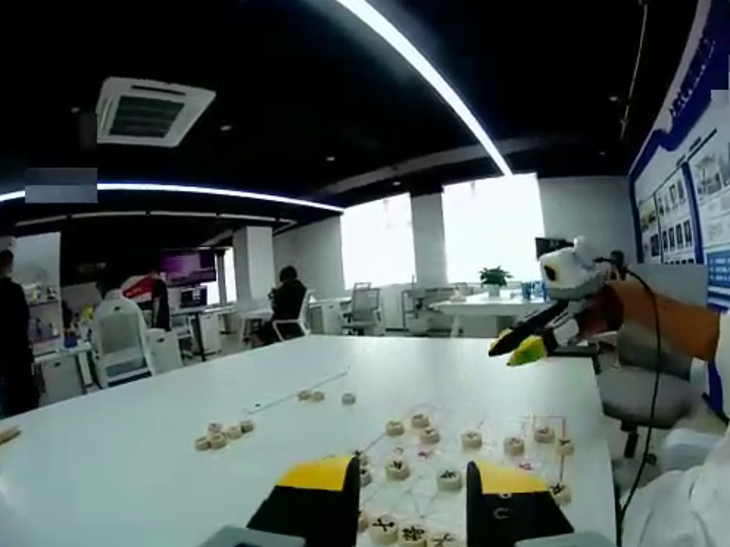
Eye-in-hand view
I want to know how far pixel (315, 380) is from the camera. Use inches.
The depth is 28.0 in.
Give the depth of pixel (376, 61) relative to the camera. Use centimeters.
It's about 229.4 cm away.
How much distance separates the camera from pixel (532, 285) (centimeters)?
The camera is 236.0 cm from pixel (532, 285).
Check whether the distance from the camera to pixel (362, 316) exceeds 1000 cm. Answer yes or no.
no
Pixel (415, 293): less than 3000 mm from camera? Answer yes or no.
no
